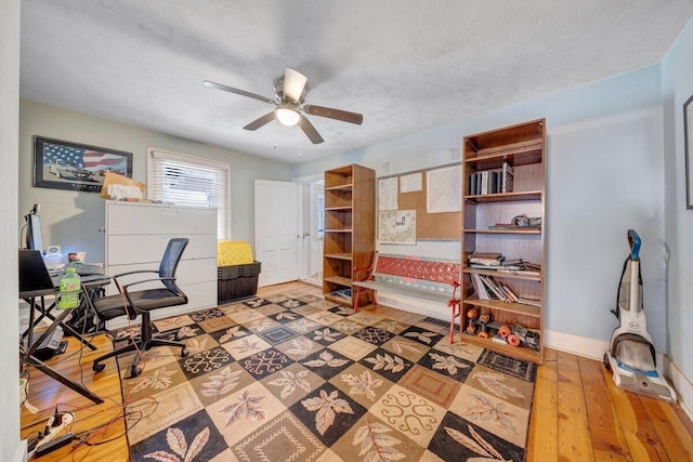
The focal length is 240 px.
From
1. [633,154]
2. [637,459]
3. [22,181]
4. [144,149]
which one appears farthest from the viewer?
[144,149]

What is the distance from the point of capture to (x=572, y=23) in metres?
1.47

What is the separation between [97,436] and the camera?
4.19 feet

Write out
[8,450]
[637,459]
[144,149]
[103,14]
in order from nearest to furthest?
[8,450] → [637,459] → [103,14] → [144,149]

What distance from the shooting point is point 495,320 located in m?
2.51

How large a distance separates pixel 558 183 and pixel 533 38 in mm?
1263

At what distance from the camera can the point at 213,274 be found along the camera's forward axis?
329cm

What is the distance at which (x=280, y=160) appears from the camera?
4734mm

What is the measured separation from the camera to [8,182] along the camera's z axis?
87 centimetres

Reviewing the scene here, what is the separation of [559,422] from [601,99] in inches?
99.0

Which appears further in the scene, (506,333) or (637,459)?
(506,333)

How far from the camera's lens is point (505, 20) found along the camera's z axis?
146cm

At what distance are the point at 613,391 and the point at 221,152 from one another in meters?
5.15

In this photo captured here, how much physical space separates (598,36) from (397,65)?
1.29 meters

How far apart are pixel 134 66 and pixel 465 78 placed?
275 cm

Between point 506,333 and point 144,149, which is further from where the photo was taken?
point 144,149

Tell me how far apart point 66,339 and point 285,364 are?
2282mm

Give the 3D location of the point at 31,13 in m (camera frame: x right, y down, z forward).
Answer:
(-1.92, -1.33, 1.45)

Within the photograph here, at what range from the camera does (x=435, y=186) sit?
2.99m

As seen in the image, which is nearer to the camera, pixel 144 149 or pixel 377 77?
pixel 377 77

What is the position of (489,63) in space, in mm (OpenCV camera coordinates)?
(1115, -1305, 1850)

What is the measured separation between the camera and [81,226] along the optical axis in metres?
2.85

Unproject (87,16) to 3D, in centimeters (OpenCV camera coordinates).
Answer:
(-162, -134, 149)
